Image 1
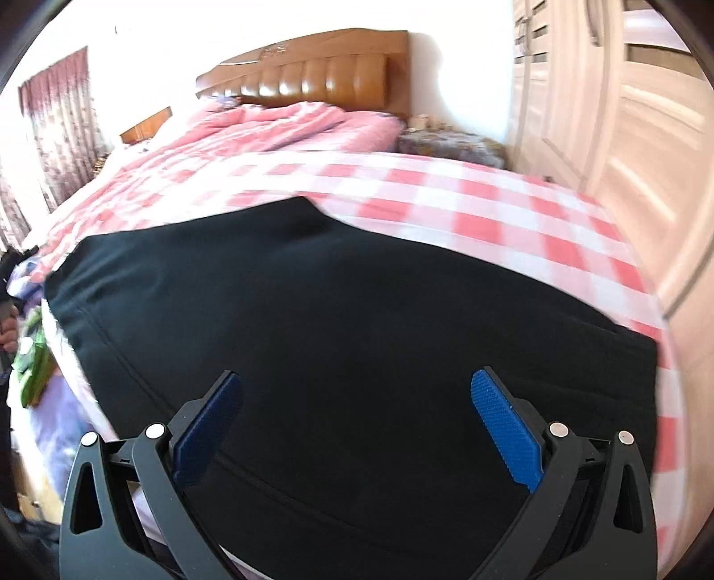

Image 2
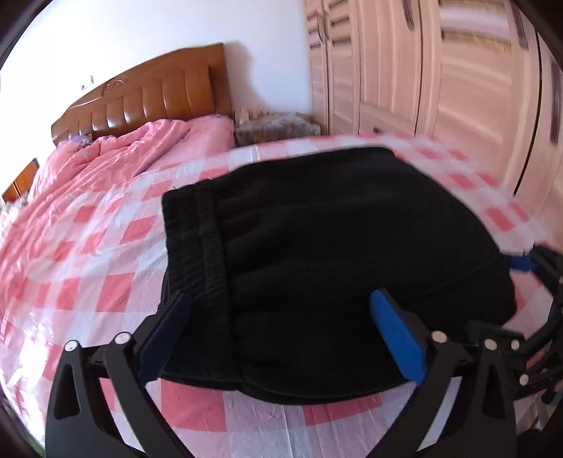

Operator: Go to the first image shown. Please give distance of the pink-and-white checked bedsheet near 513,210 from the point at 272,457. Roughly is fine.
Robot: ~15 in
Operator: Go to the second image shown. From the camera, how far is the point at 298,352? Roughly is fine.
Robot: ~4 in
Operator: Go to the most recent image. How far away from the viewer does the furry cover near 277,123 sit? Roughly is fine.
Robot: ~51 in
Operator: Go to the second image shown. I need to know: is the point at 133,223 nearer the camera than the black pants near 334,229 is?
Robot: no
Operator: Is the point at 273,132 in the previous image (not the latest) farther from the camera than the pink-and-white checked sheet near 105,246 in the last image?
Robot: yes
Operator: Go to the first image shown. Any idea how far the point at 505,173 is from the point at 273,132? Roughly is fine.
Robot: ~38 in
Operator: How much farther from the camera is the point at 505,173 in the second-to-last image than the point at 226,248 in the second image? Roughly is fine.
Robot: 10 in
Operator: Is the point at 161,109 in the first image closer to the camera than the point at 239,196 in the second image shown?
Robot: no
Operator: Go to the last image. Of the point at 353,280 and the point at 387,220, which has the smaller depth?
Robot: the point at 353,280
